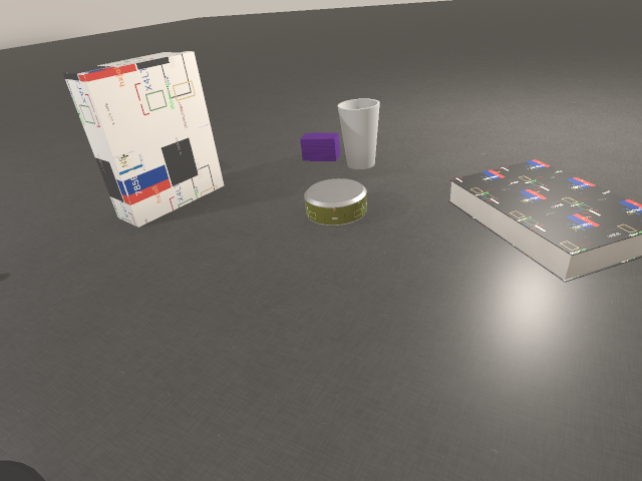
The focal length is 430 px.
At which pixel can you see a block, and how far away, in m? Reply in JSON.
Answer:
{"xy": [320, 146], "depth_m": 0.757}

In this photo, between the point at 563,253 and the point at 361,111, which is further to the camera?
the point at 361,111

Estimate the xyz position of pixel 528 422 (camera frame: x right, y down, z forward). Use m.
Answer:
(0.146, 0.128, 0.300)

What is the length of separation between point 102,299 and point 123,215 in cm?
19.0

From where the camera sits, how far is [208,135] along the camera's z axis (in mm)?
660

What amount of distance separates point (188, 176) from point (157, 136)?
78 millimetres

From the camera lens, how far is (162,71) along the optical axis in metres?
0.575

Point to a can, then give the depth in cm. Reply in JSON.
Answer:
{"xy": [336, 201], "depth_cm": 54.6}

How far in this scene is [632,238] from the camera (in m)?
0.431

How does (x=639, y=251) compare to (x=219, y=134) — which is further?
(x=219, y=134)

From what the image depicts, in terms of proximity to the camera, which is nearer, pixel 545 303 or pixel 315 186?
pixel 545 303

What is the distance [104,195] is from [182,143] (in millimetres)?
198

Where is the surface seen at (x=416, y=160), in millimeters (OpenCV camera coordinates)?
(165, -137, 732)

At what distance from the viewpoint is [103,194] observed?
2.382ft

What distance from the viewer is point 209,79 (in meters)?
1.593

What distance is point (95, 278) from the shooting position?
0.508 m

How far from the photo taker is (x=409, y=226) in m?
0.545

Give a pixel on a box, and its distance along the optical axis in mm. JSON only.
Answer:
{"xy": [148, 132], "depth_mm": 584}

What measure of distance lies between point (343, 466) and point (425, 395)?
84 millimetres

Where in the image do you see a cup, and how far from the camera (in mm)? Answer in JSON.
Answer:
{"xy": [359, 131], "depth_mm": 681}

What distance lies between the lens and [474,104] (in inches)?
39.14
